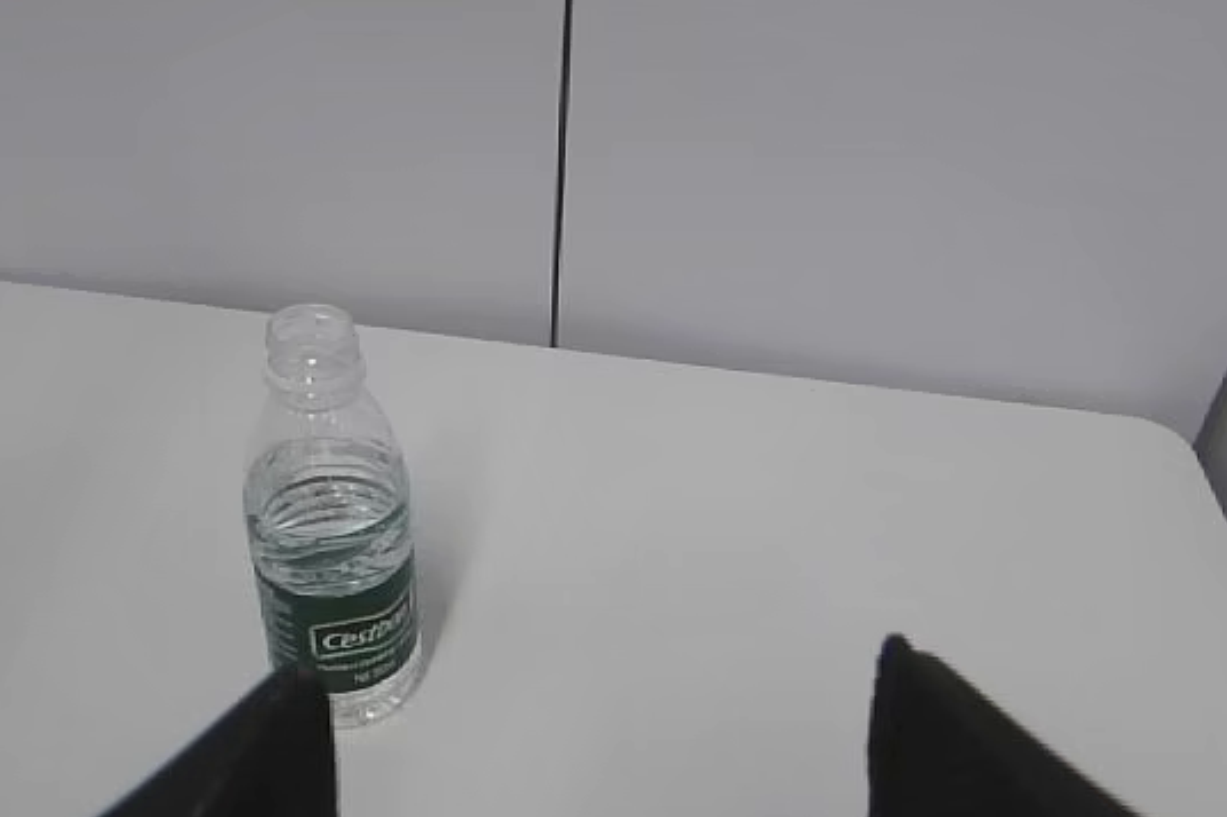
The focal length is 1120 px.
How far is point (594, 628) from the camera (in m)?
0.516
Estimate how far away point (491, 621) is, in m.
0.514
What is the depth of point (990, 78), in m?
0.583
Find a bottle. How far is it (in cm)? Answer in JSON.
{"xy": [337, 536], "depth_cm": 40.2}
